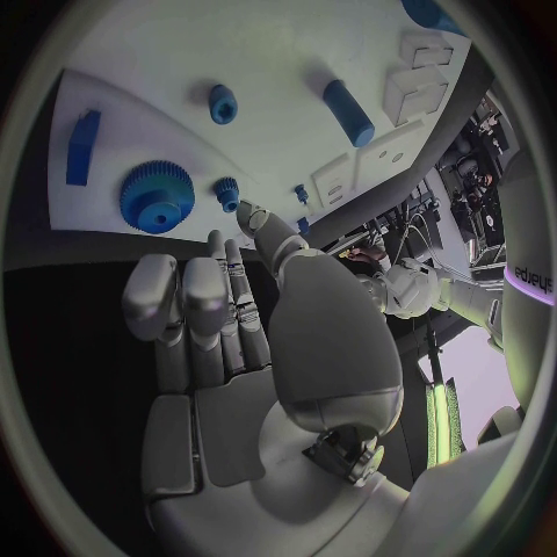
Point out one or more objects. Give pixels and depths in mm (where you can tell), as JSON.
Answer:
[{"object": "blue block", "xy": [81, 145]}, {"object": "large blue gear", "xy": [157, 195], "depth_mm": 87}, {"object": "small gear", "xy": [226, 190], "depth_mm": 128}]

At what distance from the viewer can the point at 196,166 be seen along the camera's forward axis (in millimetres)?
101

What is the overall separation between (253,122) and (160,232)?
103mm

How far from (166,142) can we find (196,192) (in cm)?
5.3

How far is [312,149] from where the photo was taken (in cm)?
13.1

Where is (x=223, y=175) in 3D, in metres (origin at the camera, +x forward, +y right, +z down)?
(0.124, -0.046, -0.074)

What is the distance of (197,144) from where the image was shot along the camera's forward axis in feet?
0.281

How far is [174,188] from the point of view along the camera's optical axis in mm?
96

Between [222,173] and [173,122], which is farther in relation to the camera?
[222,173]

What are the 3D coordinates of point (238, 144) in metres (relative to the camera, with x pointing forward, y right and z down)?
(0.093, -0.025, -0.076)

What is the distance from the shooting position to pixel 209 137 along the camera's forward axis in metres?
0.075

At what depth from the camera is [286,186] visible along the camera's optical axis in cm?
17.9

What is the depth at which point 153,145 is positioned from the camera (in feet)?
0.222

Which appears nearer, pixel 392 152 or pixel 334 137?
pixel 334 137

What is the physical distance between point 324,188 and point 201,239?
0.182 metres

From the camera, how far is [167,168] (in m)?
0.084

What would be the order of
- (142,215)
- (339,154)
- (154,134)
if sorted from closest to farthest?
(154,134) → (142,215) → (339,154)

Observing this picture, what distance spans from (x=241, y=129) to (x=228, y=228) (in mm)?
132
